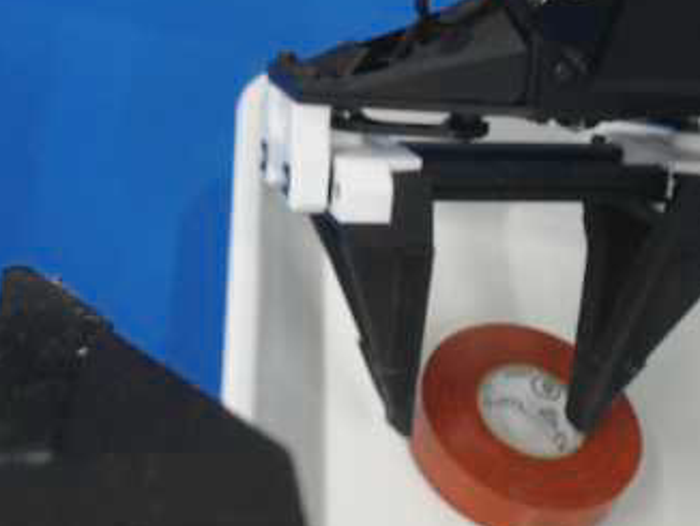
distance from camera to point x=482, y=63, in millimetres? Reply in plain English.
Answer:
Point x=482, y=63 is at a depth of 347 mm.
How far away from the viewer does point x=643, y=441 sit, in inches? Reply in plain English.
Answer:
The z-distance from the camera to point x=643, y=441 is 18.2 in.
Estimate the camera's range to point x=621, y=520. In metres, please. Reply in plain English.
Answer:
Point x=621, y=520 sits 0.437 m from the camera.
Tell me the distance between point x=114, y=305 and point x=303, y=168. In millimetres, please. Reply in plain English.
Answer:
The vector from point x=114, y=305 to point x=303, y=168 has a length of 122 mm.
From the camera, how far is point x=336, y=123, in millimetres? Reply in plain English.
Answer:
Point x=336, y=123 has a depth from the camera of 363 mm.
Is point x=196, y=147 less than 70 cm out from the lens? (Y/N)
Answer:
Y.
